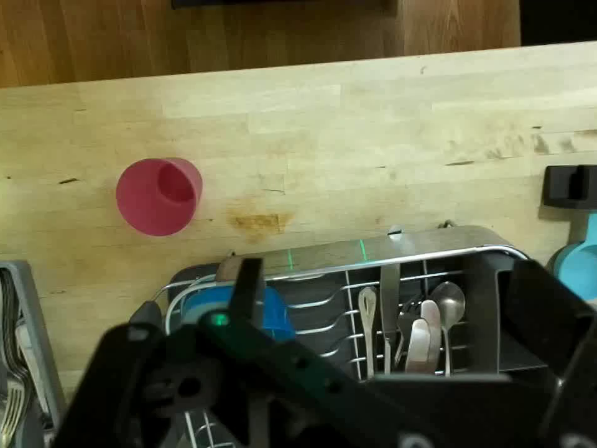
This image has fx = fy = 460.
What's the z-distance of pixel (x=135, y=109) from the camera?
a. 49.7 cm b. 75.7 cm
a.
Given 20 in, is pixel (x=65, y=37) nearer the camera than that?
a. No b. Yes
a.
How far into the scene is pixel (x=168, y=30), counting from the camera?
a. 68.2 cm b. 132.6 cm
b.
